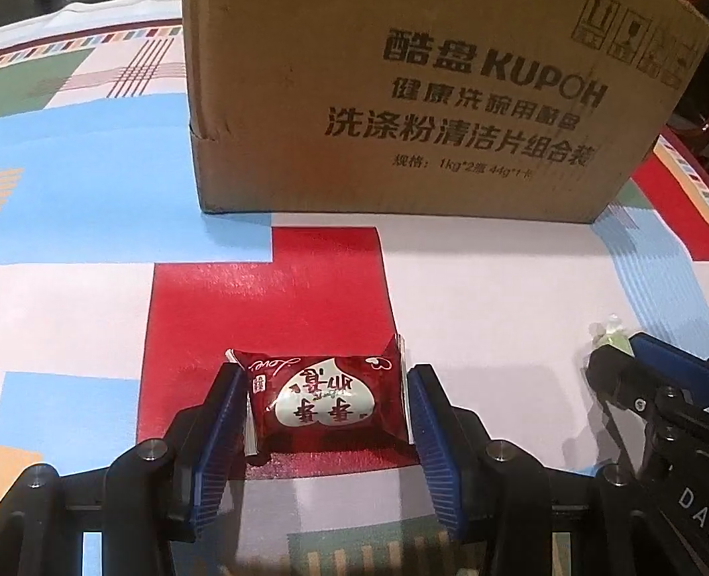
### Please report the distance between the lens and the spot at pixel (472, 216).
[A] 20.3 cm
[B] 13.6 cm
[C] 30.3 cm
A

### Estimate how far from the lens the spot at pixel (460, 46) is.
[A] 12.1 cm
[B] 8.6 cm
A

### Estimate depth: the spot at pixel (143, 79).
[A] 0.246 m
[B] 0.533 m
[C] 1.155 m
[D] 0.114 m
A

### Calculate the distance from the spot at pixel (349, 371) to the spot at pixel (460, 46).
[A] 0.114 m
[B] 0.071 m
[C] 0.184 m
A

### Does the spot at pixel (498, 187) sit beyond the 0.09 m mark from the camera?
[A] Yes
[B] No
A

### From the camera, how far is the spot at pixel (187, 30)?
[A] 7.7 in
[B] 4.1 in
B

